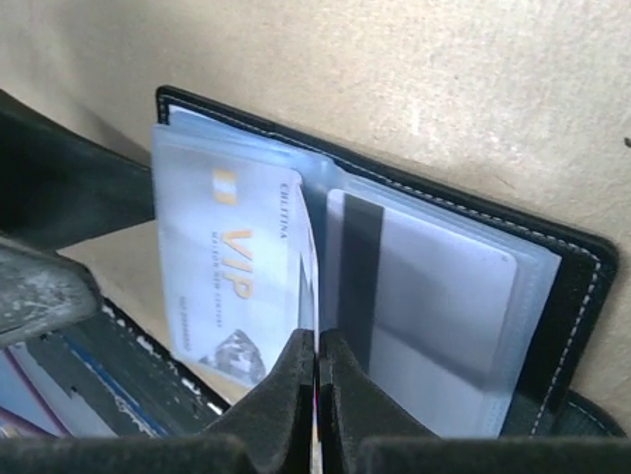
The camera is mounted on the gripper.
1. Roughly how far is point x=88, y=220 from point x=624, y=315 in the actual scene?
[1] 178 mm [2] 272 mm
[1] 178 mm
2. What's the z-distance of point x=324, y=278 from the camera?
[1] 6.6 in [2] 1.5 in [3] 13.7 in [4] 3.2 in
[1] 6.6 in
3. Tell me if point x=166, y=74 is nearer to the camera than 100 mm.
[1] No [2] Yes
[1] No
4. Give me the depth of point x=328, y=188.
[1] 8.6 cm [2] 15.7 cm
[2] 15.7 cm
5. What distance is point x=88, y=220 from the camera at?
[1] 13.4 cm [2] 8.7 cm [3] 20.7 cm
[3] 20.7 cm
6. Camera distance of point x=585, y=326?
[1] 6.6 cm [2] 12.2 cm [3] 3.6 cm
[2] 12.2 cm
